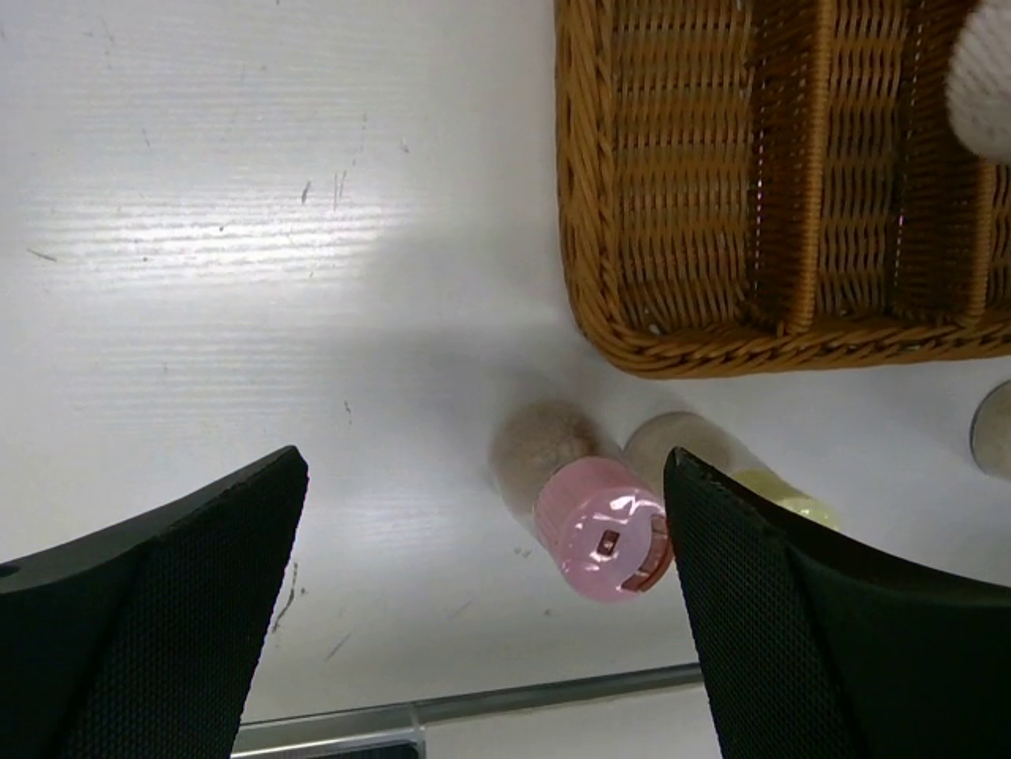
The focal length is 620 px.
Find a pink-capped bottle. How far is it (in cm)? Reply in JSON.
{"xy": [566, 483], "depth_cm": 23.6}
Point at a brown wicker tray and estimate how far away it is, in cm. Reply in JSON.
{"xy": [777, 206], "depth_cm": 28.7}
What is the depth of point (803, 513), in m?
0.237
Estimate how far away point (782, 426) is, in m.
0.349
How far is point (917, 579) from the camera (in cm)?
7.1
